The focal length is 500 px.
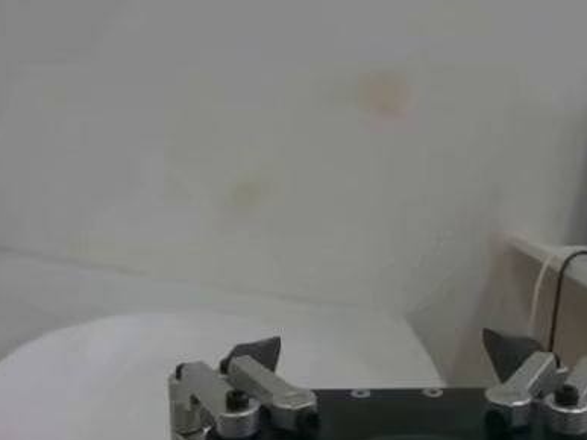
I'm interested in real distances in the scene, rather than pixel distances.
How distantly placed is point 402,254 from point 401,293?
0.063 metres

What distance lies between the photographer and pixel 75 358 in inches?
18.01

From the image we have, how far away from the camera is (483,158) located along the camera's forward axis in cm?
73.2

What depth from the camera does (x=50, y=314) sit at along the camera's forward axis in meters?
0.573

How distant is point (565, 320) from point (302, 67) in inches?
22.41

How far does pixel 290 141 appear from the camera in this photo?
728 millimetres

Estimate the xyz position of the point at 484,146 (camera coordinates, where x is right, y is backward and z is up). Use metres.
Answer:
(0.291, -0.729, 0.112)

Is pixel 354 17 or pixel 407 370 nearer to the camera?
pixel 407 370

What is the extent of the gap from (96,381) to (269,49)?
0.478 m

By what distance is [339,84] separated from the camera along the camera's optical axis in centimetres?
71.6

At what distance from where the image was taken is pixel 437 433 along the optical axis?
0.458 feet

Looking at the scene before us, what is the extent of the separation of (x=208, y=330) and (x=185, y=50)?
39.3cm

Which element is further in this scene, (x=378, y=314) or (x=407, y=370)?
(x=378, y=314)

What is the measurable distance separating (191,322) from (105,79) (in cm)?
37.9

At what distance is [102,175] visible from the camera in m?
0.735

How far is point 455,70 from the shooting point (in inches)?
28.06

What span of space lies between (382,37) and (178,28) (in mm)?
284

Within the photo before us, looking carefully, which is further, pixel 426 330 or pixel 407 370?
pixel 426 330

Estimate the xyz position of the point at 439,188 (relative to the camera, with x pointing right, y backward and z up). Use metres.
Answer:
(0.222, -0.739, 0.047)

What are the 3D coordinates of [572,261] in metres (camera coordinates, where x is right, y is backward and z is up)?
(0.340, -0.567, -0.051)

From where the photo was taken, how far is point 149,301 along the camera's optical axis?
656mm
